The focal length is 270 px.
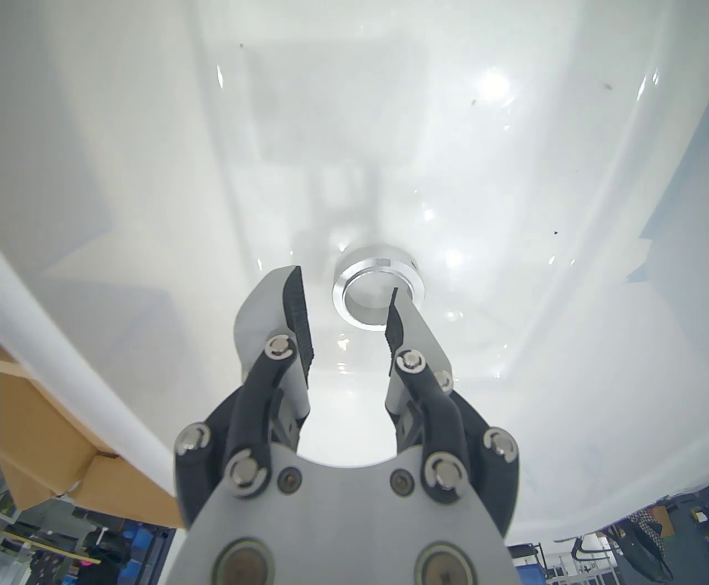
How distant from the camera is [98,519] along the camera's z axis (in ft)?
8.19

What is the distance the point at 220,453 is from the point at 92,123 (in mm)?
149

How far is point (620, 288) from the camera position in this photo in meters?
0.14

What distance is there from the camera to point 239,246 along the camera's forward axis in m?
0.14

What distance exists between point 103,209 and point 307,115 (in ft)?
0.39

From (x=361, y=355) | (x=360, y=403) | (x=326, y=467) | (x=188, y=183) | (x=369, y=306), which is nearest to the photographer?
(x=326, y=467)

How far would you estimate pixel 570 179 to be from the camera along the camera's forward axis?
0.369 ft

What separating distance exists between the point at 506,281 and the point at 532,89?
0.09m

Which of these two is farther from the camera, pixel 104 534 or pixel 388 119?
pixel 104 534

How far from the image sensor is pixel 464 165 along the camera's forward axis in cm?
11.2

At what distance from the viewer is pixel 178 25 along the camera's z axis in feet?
0.29

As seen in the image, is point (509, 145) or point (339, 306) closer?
point (509, 145)

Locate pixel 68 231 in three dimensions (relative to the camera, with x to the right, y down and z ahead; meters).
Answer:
(-0.157, -0.037, 0.139)

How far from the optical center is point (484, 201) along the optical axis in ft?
0.40

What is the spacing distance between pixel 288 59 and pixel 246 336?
0.10 meters

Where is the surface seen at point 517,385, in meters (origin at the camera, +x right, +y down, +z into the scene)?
(0.133, 0.069, 0.200)

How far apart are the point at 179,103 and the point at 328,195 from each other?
72 millimetres

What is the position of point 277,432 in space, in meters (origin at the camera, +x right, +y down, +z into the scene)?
(-0.019, 0.037, 0.071)

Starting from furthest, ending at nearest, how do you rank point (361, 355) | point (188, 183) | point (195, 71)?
point (361, 355)
point (188, 183)
point (195, 71)

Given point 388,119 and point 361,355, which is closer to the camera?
point 388,119

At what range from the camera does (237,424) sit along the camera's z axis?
0.221 ft

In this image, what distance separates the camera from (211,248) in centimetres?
14.4

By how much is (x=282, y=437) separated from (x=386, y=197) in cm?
10.5
